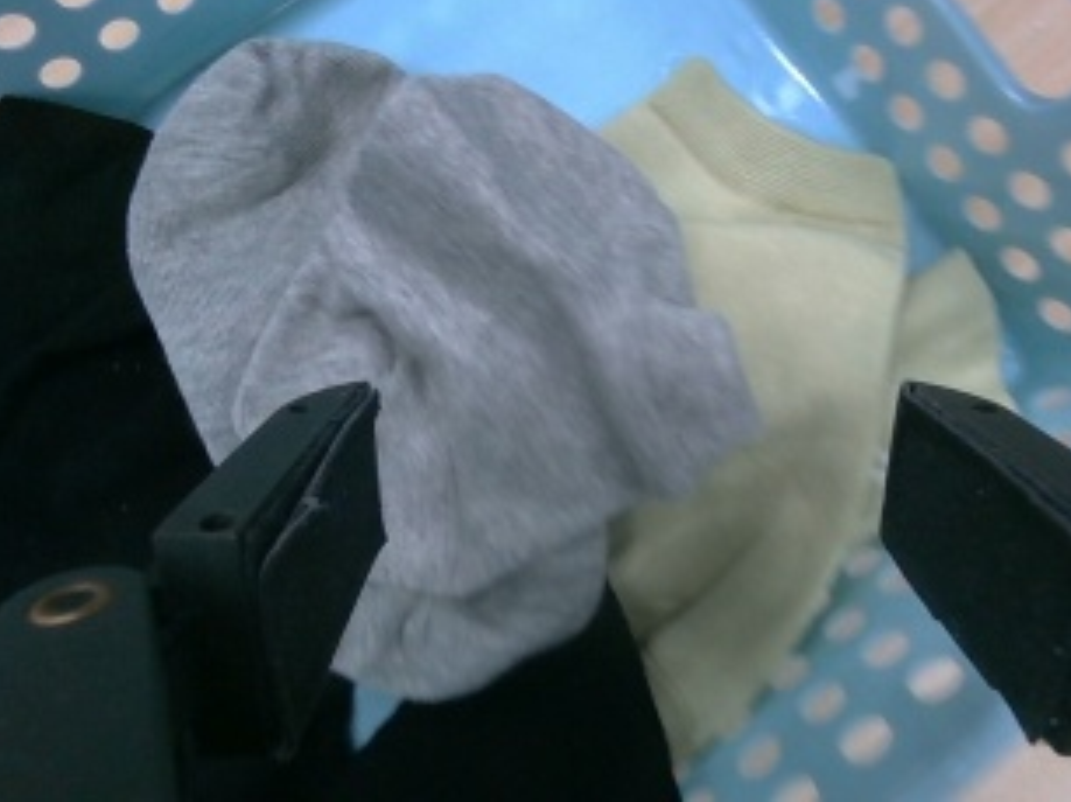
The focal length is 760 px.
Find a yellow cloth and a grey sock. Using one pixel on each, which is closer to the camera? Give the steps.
Yellow cloth: at (785, 201), depth ≈ 18.9 cm
Grey sock: at (397, 232), depth ≈ 15.3 cm
Compare the depths: 15.3 < 18.9
Closer: grey sock
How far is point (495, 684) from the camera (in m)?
0.165
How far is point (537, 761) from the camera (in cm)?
15.8
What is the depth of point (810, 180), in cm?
18.8
